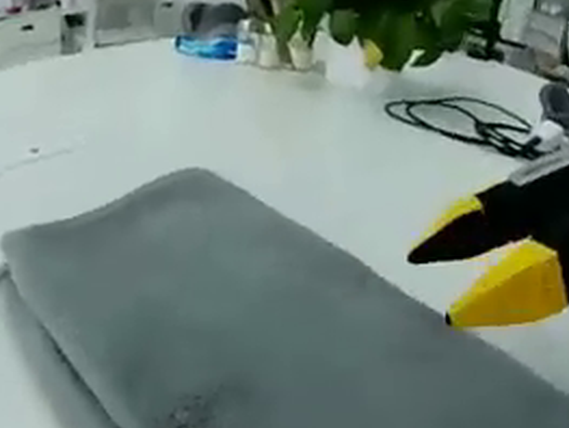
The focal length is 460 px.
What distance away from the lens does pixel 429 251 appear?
230 mm

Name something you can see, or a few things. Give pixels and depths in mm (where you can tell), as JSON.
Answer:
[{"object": "grey towel", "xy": [290, 398], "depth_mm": 196}, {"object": "black cable", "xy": [464, 119]}]

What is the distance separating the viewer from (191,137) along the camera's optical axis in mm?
481

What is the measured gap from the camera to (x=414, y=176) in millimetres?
448

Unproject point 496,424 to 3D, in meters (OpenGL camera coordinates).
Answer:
(0.105, -0.099, -0.188)

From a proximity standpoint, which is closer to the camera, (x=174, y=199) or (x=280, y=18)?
(x=174, y=199)

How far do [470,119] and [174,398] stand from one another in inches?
25.77

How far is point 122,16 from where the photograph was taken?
2556mm

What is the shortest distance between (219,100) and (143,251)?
0.384 m

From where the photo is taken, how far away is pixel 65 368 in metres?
0.195

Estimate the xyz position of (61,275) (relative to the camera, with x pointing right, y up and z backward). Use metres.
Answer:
(-0.129, -0.033, -0.241)

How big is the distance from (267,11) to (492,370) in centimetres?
70.8

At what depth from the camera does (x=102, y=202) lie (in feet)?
1.136

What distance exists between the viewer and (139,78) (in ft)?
2.338

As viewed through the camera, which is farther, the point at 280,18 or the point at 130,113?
the point at 280,18

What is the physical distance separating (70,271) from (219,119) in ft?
1.091

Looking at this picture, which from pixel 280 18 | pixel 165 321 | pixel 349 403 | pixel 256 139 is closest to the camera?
pixel 349 403

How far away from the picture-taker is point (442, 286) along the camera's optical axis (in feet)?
0.956
